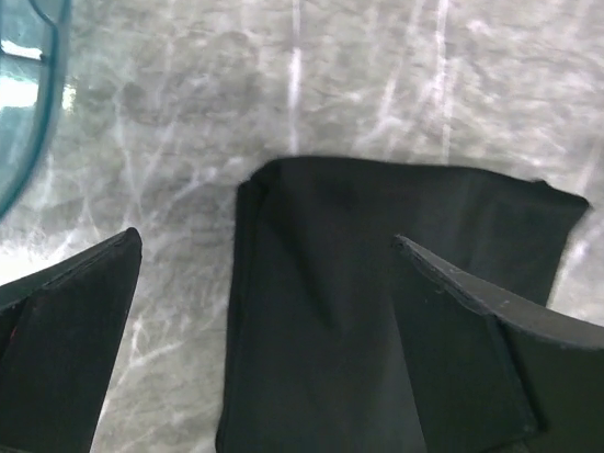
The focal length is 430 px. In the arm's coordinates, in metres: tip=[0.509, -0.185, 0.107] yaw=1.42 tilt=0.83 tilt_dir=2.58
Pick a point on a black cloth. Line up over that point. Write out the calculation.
Black cloth: pixel (319, 382)
Where the gripper would land: (206, 204)
Offset right in the image ~ 0.070 m
Offset up in the image ~ -0.118 m
Image right, in the arm's axes = (cos(yaw), sin(yaw)) = (cos(1.42), sin(1.42)) = (0.150, 0.989)
Image up, in the arm's axes = (-sin(yaw), cos(yaw)) = (-0.989, 0.150)
Move = offset right * image right + offset up * image up = 0.070 * (0.150, 0.989) + (-0.118) * (-0.989, 0.150) = (0.127, 0.052) m
Target = tip + move = (0.509, -0.185) + (0.127, 0.052) = (0.636, -0.133) m
Length of the move = sqrt(0.127**2 + 0.052**2) = 0.137 m
Lined up to begin with (within 0.02 m)? 0.137 >= 0.02, so no
